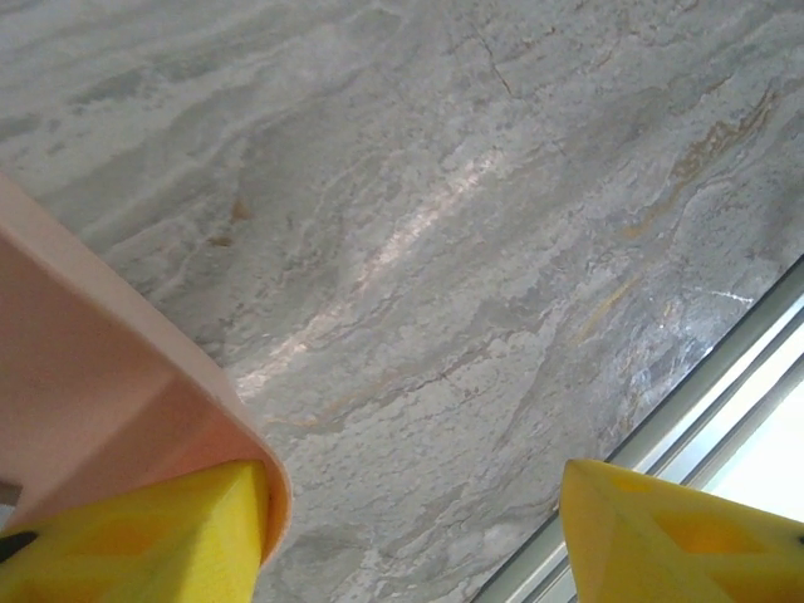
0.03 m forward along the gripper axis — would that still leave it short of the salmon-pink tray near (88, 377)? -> no
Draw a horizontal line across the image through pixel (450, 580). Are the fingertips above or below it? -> The fingertips appear above pixel (450, 580) in the image.
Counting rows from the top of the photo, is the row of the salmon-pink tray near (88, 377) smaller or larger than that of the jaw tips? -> The row number is smaller for the salmon-pink tray near (88, 377).
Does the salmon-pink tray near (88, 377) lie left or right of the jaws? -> The answer is left.
